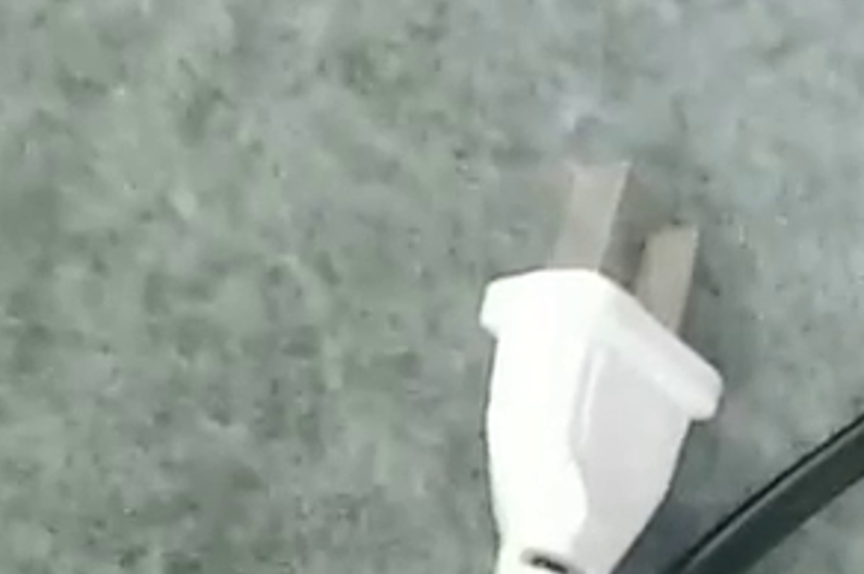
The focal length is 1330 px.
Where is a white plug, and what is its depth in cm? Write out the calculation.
Pixel: (599, 392)
Opposite edges: (489, 450), (678, 455)
Span in pixels = √((678 − 489)² + (455 − 450)²) = 189 px
Real span ≈ 1.8 cm
Distance from the camera = focal length × real span ÷ span in pixels = 1330 × 1.8 ÷ 189 = 12.7 cm
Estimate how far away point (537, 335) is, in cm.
11.8
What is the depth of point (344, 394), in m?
0.136
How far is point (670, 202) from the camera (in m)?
0.136
